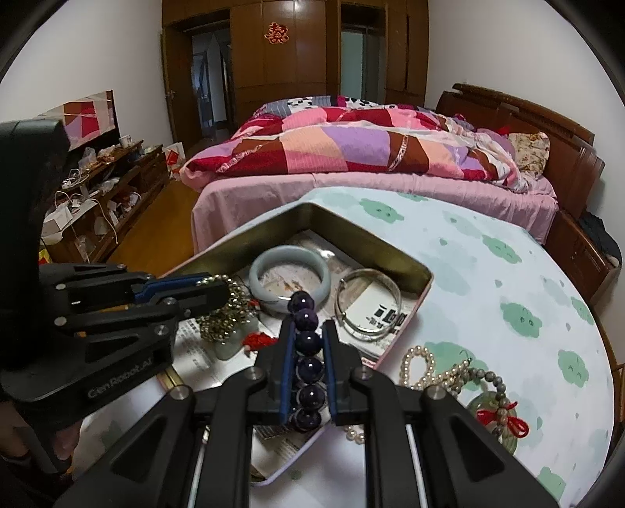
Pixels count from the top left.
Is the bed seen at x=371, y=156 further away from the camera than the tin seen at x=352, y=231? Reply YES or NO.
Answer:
YES
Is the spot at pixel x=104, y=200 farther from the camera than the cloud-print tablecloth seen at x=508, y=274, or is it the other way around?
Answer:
The spot at pixel x=104, y=200
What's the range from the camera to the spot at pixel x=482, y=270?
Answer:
23.3 cm
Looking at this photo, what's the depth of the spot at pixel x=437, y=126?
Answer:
105.2 cm
